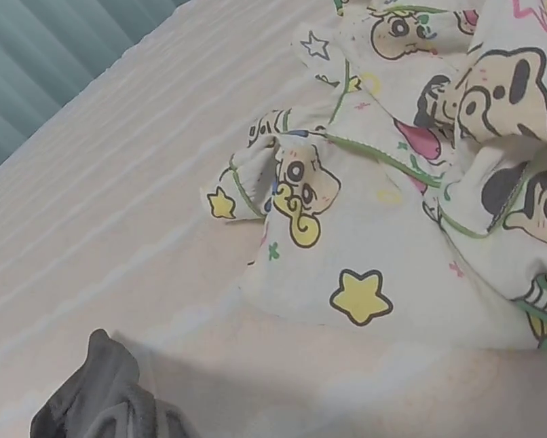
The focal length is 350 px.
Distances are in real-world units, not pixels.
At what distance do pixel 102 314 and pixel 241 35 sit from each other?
0.40m

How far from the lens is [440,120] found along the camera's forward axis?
5.89 inches

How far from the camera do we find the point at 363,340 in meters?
0.15

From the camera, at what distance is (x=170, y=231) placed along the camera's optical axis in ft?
0.82

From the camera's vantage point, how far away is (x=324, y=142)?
0.18 metres

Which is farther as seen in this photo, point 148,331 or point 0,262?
point 0,262

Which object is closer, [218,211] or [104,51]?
[218,211]

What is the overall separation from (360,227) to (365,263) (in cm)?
1.8

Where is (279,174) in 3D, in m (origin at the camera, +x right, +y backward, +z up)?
(0.003, -0.172, 0.021)

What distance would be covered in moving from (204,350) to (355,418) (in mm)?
81

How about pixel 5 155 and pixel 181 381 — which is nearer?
pixel 181 381

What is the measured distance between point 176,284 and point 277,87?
0.652 feet

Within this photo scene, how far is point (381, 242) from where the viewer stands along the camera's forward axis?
0.15 meters

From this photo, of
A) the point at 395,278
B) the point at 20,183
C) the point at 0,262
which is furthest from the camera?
the point at 20,183

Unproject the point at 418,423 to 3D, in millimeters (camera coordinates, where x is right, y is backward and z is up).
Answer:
(56, -120, -70)

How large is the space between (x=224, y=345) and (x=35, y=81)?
4.497 feet

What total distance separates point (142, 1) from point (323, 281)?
133.7 centimetres

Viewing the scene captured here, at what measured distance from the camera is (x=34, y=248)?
345mm

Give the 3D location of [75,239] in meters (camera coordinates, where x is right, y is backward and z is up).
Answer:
(-0.193, -0.310, -0.021)

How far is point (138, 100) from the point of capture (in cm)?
50.8

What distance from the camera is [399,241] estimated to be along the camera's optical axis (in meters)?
0.14

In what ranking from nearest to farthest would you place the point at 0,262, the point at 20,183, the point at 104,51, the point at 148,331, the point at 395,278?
the point at 395,278 → the point at 148,331 → the point at 0,262 → the point at 20,183 → the point at 104,51

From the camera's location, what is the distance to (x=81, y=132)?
0.57 meters
